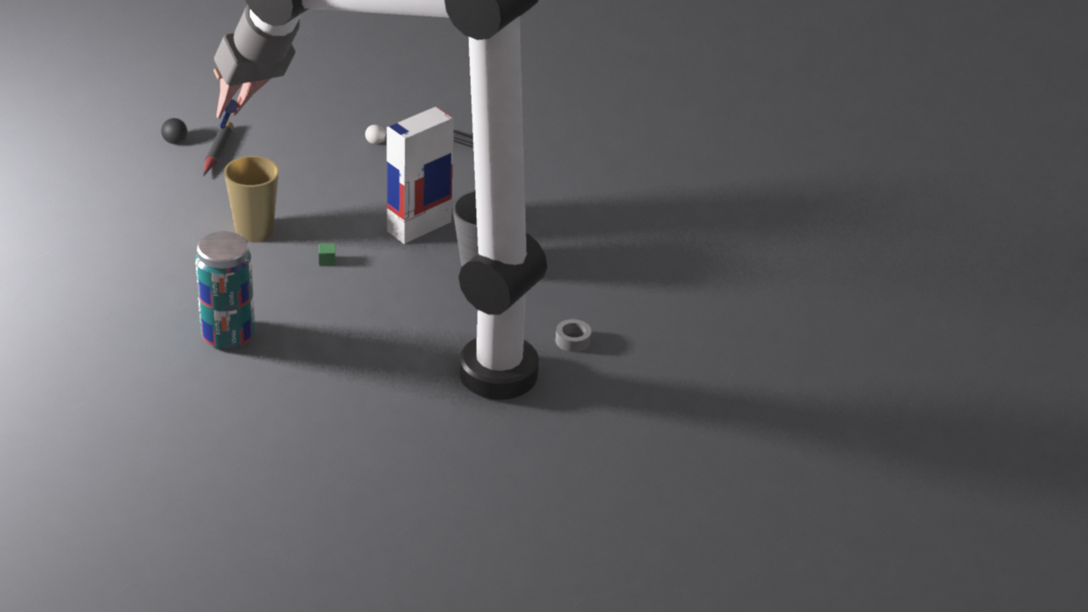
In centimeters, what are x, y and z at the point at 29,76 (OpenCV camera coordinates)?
(-81.9, -36.4, 324.9)

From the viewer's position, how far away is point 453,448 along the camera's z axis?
8.538ft

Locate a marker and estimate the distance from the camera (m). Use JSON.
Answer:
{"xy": [218, 146], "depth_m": 3.088}

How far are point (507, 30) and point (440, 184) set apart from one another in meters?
0.579

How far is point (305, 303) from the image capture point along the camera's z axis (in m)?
2.824

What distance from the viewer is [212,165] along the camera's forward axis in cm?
306.3

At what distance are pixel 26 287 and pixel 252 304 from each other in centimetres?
34.2

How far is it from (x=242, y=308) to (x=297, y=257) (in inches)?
8.82

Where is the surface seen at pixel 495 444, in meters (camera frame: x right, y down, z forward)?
(-0.063, 0.177, 2.612)

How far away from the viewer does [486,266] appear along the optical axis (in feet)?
8.399

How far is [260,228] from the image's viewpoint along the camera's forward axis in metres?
2.913

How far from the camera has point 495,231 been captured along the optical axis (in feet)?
8.337

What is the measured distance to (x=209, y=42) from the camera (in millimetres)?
3356

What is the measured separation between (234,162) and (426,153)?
276 mm

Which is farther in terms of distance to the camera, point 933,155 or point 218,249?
point 933,155

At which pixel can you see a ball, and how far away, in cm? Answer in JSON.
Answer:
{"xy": [174, 131], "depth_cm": 309.0}

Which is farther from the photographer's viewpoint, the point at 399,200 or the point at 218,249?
the point at 399,200

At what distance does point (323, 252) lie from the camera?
2878mm

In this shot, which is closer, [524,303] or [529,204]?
[524,303]
